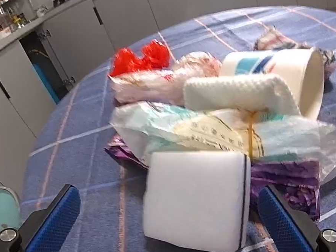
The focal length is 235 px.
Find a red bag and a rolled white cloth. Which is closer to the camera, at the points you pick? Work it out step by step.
Red bag: at (138, 62), depth ≈ 29.8 cm
Rolled white cloth: at (240, 94), depth ≈ 15.3 cm
Depths: 15.3 < 29.8
Answer: rolled white cloth
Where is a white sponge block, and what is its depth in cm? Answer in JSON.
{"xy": [198, 200], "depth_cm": 11.8}
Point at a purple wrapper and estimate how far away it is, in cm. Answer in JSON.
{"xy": [289, 177], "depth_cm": 11.6}
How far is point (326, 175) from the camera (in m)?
0.12
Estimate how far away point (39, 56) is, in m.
1.65
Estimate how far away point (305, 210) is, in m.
0.10
